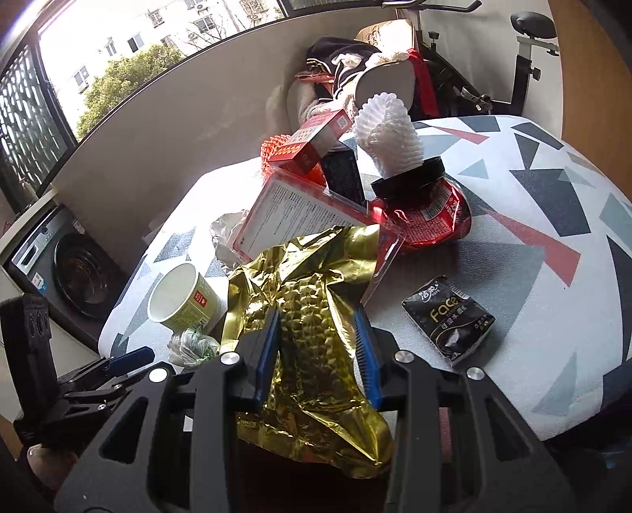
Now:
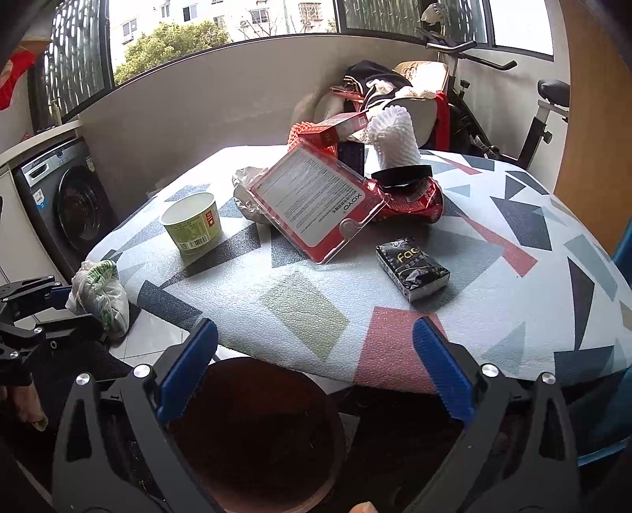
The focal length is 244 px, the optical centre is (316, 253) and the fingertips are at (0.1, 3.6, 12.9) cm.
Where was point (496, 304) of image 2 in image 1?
[547, 338]
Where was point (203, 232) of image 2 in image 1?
[198, 315]
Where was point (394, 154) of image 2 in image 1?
[395, 160]
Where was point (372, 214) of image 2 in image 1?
[388, 259]
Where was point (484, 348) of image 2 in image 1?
[536, 400]
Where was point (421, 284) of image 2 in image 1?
[464, 350]
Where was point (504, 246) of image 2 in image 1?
[544, 245]
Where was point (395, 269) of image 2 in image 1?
[431, 333]
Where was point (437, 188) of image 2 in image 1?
[459, 196]
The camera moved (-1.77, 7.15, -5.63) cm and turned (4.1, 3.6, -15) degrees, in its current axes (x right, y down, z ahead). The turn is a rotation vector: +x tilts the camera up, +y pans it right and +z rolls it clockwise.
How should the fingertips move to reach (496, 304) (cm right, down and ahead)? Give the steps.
Match in image 1: (547, 338)
Lens distortion: too large to triangulate
Estimated depth ≈ 17.7 cm
Right of the camera ≈ 16.8 cm
Down from the camera ≈ 4.8 cm
Offset = (right, down, depth) - fingertips = (16.8, 4.8, 17.7) - (0.1, 3.6, 12.9) = (16.7, 1.2, 4.8) cm
Between the fingers? no
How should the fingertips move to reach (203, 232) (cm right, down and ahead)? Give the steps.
Match in image 1: (198, 315)
Lens distortion: too large to triangulate
Estimated depth ≈ 27.9 cm
Right of the camera ≈ -14.0 cm
Down from the camera ≈ -2.6 cm
Offset = (right, down, depth) - fingertips = (-14.0, -2.6, 27.9) - (0.1, 3.6, 12.9) = (-14.1, -6.2, 15.0) cm
Between the fingers? no
